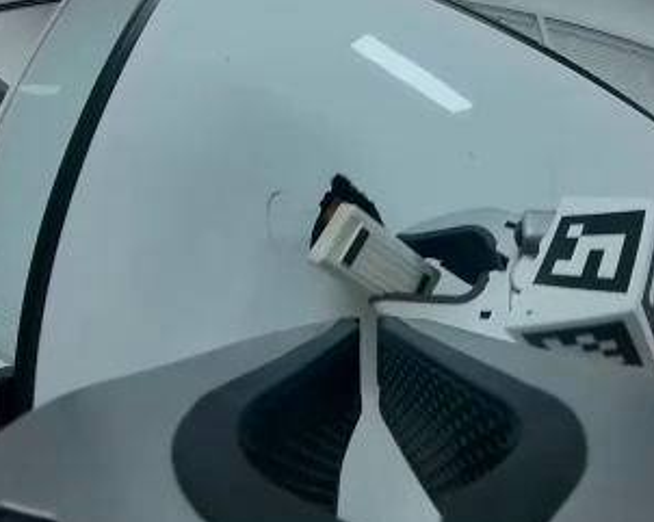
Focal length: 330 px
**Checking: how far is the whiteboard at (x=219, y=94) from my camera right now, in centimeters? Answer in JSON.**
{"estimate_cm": 28.8}

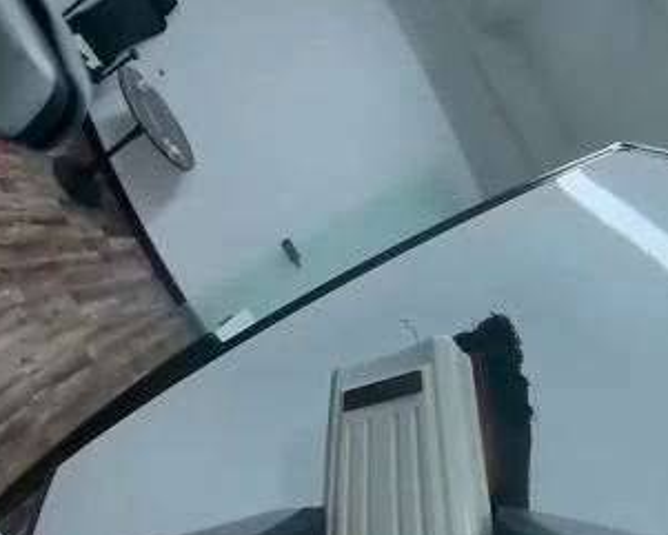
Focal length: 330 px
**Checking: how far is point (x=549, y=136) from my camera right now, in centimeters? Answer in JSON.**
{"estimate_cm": 248.6}

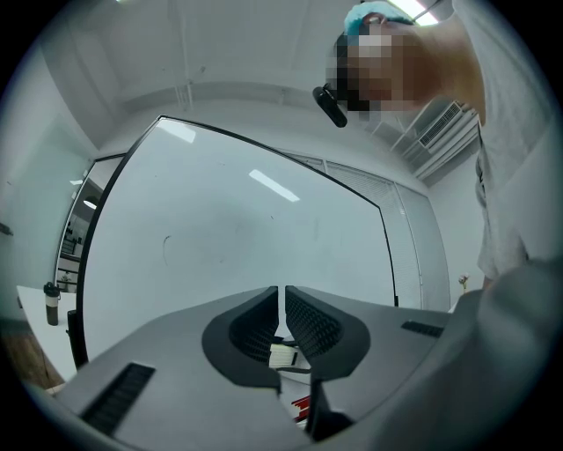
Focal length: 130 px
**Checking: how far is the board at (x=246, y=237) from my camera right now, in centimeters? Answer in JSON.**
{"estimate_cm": 29.6}

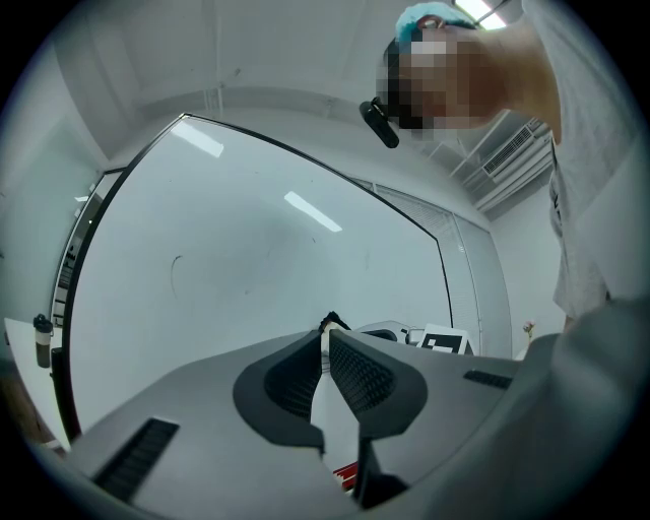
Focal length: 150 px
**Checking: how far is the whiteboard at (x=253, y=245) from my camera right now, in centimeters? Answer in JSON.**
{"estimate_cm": 24.5}

